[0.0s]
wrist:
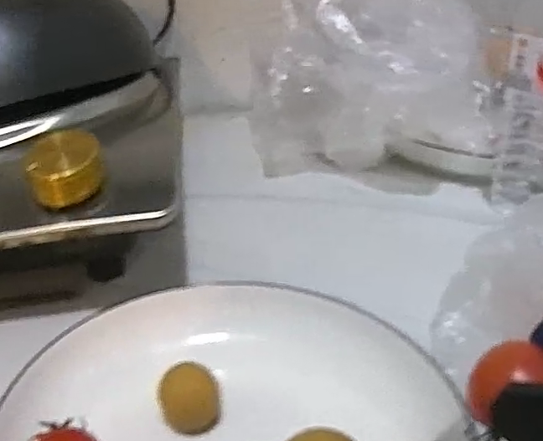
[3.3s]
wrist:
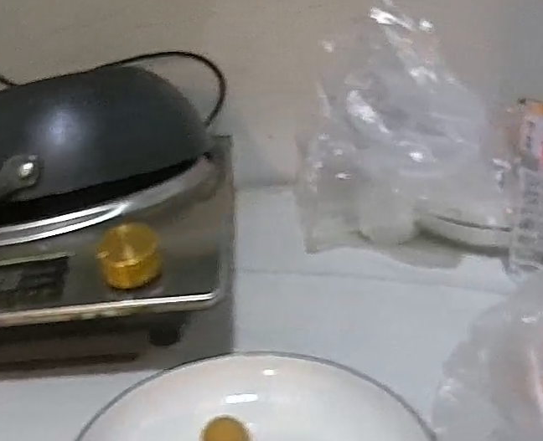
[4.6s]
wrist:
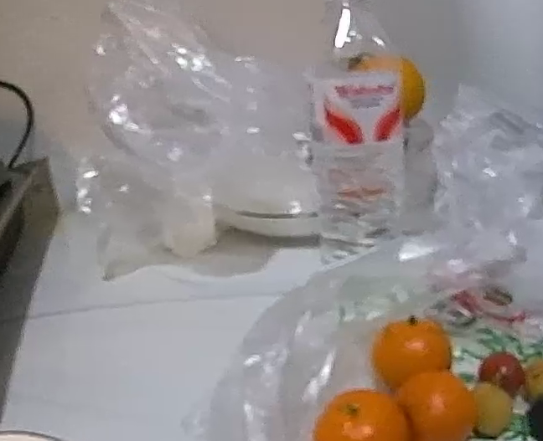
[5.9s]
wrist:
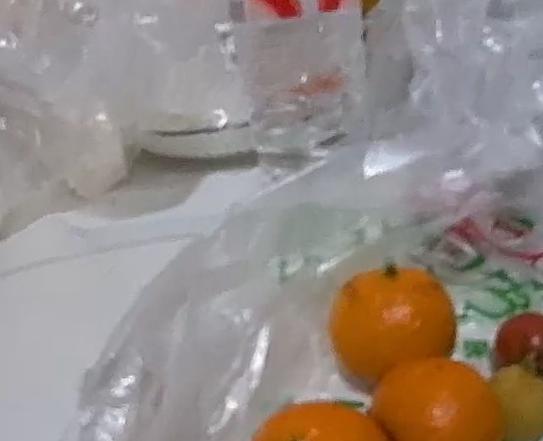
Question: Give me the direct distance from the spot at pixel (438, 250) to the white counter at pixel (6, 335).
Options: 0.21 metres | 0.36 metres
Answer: 0.21 metres

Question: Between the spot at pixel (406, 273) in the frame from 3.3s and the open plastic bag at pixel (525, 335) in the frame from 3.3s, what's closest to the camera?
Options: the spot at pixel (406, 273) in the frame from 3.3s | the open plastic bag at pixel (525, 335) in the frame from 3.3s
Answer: the open plastic bag at pixel (525, 335) in the frame from 3.3s

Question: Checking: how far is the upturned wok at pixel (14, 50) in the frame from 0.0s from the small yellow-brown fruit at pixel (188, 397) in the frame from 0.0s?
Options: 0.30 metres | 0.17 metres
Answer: 0.30 metres

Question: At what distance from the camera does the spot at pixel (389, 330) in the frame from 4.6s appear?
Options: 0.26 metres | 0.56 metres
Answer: 0.26 metres

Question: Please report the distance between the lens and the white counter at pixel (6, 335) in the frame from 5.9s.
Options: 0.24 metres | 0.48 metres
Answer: 0.24 metres

